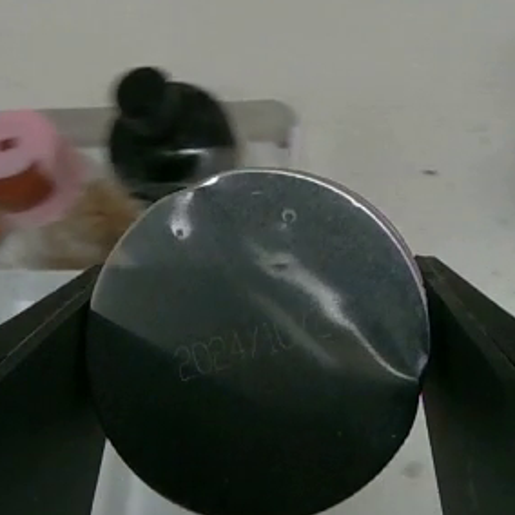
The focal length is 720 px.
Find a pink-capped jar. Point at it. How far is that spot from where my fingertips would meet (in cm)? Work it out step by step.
Where the fingertips would meet: pixel (267, 276), depth ≈ 14.9 cm
Pink-capped jar: pixel (17, 160), depth ≈ 32.0 cm
Forward = object depth − fingertip depth = 32.0 − 14.9 = 17.1 cm
Right of the fingertips ≈ -11.8 cm
Down from the fingertips ≈ -3.0 cm
Straight-line distance = √(forward² + right² + down²) = √(17.1² + (-11.8)² + (-3.0)²) = 21.0 cm
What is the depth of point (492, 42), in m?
0.440
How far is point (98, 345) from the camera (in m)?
0.117
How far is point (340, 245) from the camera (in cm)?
11.8
